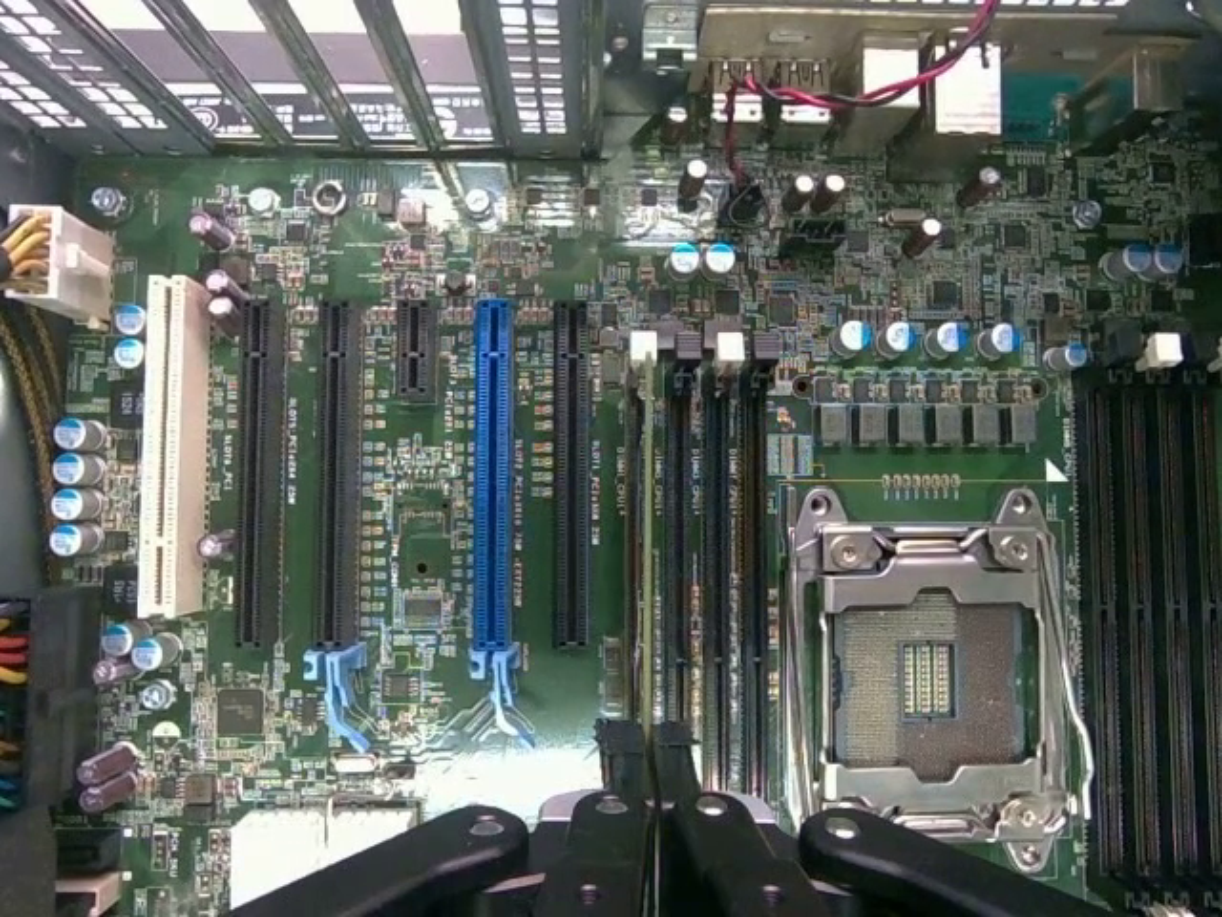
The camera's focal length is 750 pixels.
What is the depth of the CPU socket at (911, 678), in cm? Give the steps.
Real size: about 7.9 cm
Endpoints: (783, 677), (1071, 680)
Size in pixels = sqrt((1071 - 783)^2 + (680 - 677)^2) = 288 px
Depth = focal length * real size / size in pixels = 750 * 7.9 / 288 = 20.6 cm
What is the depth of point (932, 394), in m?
0.208
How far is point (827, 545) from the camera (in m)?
0.200
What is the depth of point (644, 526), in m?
0.196
